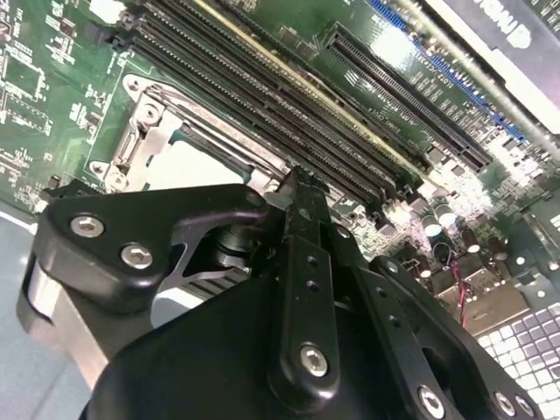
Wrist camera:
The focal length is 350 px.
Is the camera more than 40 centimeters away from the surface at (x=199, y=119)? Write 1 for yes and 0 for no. 0
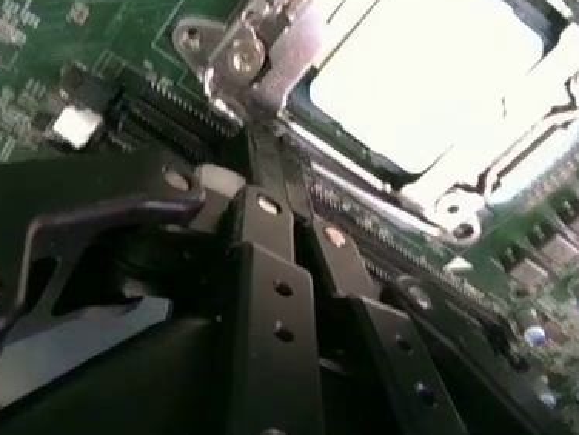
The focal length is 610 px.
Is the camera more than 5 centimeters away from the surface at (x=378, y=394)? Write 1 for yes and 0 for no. 1
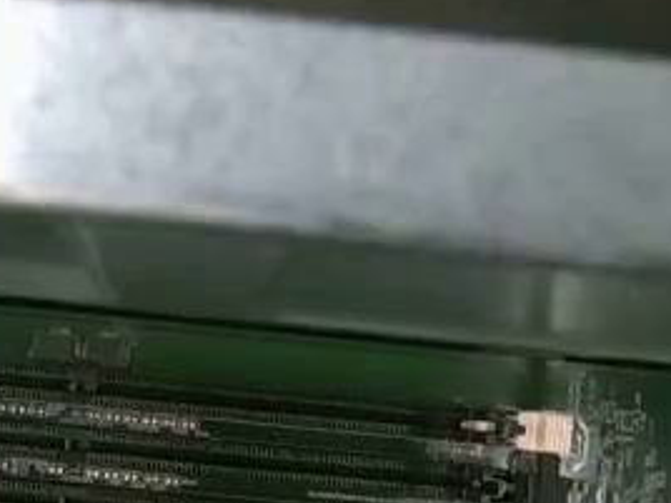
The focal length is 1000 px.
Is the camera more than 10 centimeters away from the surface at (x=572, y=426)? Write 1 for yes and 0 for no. 1
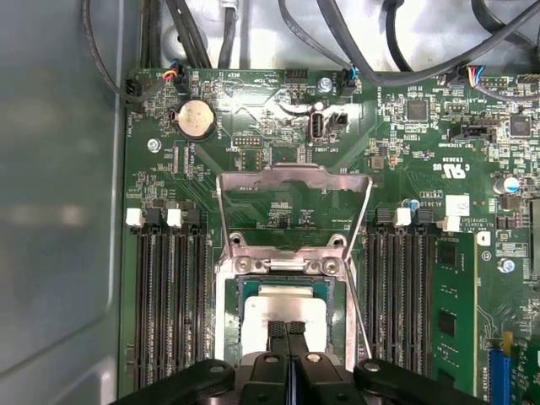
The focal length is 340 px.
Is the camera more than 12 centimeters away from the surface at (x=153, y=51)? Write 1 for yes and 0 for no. 1
